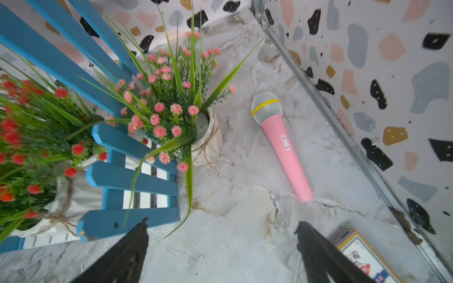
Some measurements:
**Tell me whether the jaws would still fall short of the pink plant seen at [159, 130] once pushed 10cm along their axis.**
no

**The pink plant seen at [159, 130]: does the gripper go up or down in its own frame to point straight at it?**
up

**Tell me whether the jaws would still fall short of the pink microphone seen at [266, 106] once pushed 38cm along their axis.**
no

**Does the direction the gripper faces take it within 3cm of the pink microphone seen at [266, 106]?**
no

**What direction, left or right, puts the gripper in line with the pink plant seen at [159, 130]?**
left

